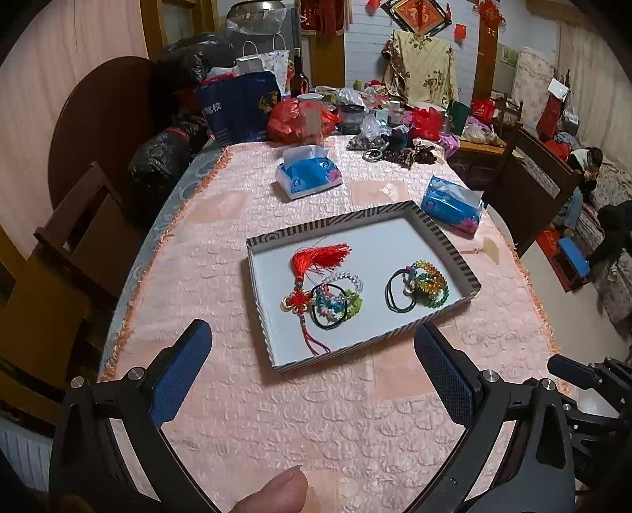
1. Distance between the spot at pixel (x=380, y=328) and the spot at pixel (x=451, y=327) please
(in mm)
About 115 mm.
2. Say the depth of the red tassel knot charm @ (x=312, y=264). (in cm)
About 40.6 cm.
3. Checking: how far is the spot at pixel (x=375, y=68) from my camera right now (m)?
About 2.076 m.
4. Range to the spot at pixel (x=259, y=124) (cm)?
About 76.0 cm.
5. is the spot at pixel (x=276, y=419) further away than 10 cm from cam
Yes.
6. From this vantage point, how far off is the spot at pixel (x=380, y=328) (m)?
About 0.326 m.
